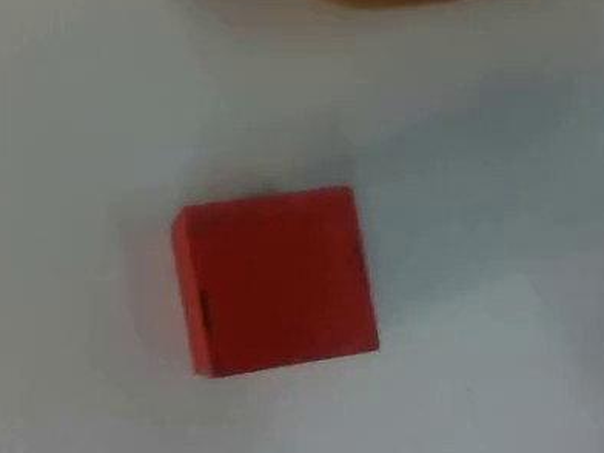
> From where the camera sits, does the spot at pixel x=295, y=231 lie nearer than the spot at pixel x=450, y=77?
yes
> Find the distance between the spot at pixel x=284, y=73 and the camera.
around 32.1 centimetres
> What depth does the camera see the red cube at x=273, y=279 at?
around 25.9 centimetres
